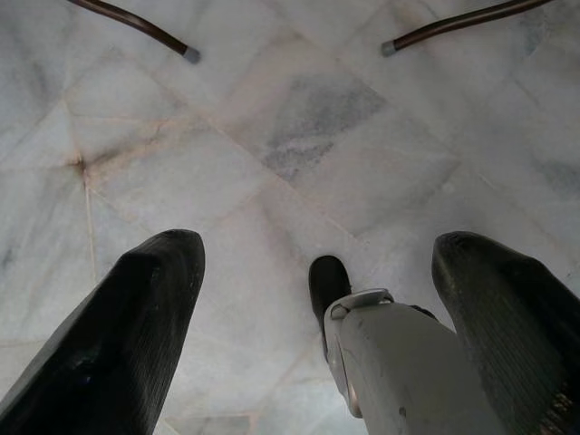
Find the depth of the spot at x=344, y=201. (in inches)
26.9 inches

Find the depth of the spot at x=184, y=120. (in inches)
27.6 inches

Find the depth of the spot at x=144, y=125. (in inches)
27.7 inches

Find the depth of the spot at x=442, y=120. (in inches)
27.6 inches

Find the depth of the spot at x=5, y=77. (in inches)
28.3 inches

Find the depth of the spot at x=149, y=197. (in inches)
27.1 inches

